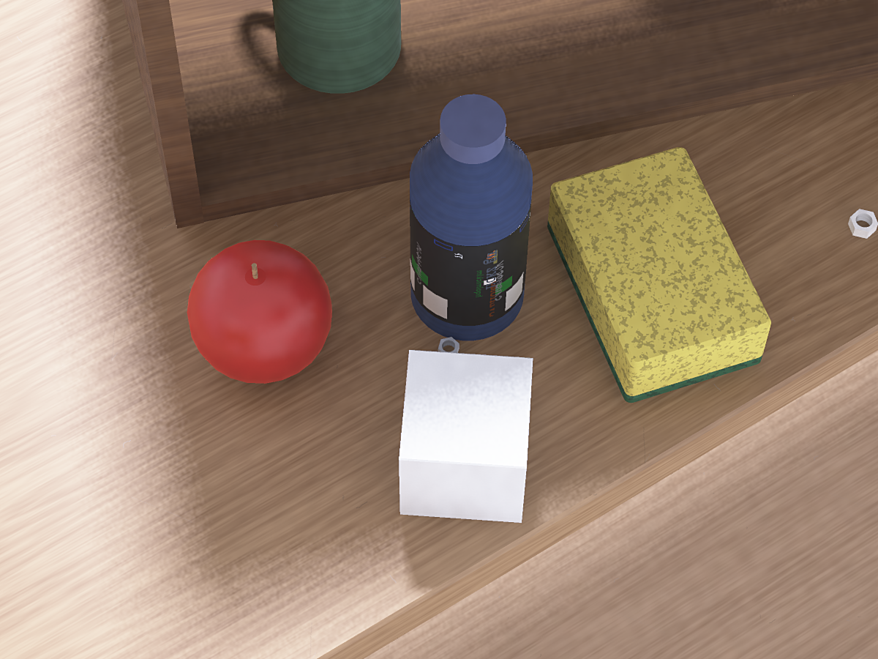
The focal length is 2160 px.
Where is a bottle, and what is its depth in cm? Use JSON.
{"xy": [469, 222], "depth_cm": 100.8}
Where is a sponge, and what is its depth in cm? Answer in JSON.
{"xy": [657, 274], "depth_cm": 107.3}
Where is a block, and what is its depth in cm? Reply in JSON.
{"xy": [464, 436], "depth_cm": 100.4}
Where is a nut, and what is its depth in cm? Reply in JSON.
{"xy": [448, 343], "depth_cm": 109.5}
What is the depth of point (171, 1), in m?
1.19
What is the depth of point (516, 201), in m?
1.01
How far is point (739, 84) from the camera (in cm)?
116.4
